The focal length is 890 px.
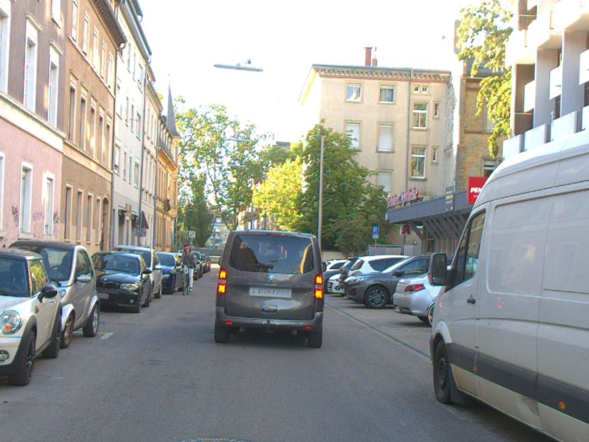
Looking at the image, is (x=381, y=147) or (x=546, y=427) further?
(x=381, y=147)

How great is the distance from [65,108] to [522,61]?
31195 millimetres

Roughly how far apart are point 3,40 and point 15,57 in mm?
807

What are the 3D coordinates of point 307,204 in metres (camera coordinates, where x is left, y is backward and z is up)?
(-0.95, -62.11, 1.07)

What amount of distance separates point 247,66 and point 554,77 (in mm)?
26341

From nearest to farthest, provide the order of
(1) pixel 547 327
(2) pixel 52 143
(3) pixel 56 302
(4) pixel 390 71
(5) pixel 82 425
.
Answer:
(1) pixel 547 327
(5) pixel 82 425
(3) pixel 56 302
(2) pixel 52 143
(4) pixel 390 71

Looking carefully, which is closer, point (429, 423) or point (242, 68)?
point (429, 423)

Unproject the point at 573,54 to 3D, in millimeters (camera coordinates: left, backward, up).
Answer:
(-13947, -45175, 7920)

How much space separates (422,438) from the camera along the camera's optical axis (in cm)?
755

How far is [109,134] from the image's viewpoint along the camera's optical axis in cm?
4110

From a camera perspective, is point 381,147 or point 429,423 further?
point 381,147

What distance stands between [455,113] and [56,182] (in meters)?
41.8

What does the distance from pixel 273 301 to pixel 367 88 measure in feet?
181

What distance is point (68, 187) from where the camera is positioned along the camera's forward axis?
3115cm

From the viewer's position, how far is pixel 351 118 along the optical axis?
223 feet

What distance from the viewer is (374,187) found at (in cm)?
6345

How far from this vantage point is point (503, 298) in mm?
8040

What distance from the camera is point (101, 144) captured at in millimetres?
38828

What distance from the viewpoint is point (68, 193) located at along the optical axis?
31.8 meters

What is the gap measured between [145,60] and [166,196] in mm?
20848

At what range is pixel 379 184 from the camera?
61997 millimetres

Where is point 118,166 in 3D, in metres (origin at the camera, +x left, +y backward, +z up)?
(8.93, -44.77, 2.62)

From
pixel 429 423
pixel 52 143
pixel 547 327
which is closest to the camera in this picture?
pixel 547 327
